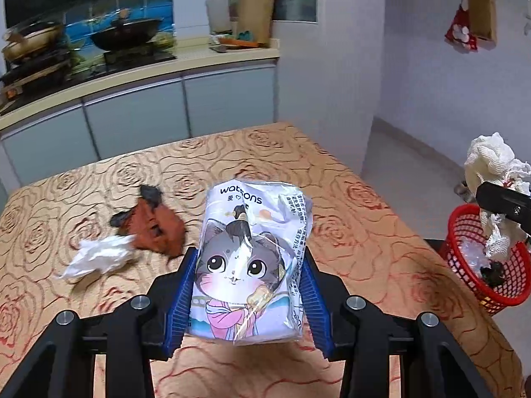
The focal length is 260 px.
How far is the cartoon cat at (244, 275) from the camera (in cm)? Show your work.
Real span ~ 3.3 cm
Edge pixels: (197, 264), (279, 283)
Span in the image = sqrt((279 - 197)**2 + (283 - 264)**2) = 84 px
Depth = focal length * real span / span in the image = 260 * 3.3 / 84 = 10.2 cm
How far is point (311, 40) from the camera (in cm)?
72.7
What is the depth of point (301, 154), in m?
0.448
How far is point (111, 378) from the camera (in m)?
0.043
